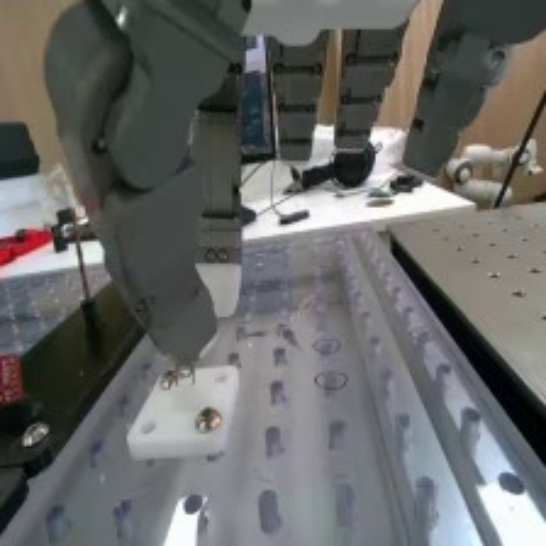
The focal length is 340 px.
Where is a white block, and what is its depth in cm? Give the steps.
Pixel: (176, 415)
Edges: (138, 415), (233, 410)
Apparent size = sqrt((233 - 138)**2 + (415 - 410)**2) = 95 px
Real size ~ 4.0 cm
Depth = focal length * real size / apparent size = 340 * 4.0 / 95 = 14.3 cm
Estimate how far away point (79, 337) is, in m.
0.21
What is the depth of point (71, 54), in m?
0.07
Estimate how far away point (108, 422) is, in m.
0.15
